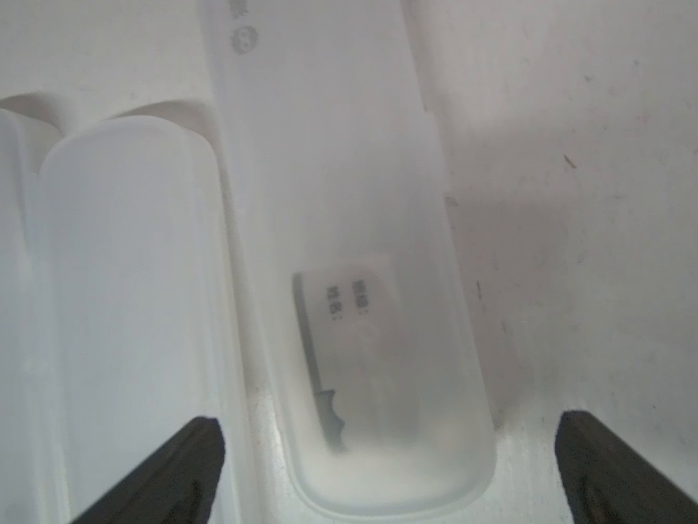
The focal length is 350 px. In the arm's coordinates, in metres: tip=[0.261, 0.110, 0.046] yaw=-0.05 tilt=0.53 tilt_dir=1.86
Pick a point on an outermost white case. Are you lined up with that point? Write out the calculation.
Outermost white case: at (339, 201)
Spot straight below the gripper: (387, 375)
Offset right in the image: about -0.019 m
Offset up in the image: about 0.059 m
Image right, in the arm's axes = (cos(yaw), sin(yaw)) = (cos(-0.05), sin(-0.05)) = (0.999, -0.050)
Image up, in the arm's axes = (-sin(yaw), cos(yaw)) = (0.050, 0.999)
Move = offset right * image right + offset up * image up = -0.019 * (0.999, -0.050) + 0.059 * (0.050, 0.999) = (-0.016, 0.060) m
Goal = tip + move = (0.261, 0.110) + (-0.016, 0.060) = (0.245, 0.170) m
Distance to move = sqrt((-0.016)^2 + 0.060^2) = 0.062 m
Lined up (within 0.02 m)? 0.062 >= 0.02, so no
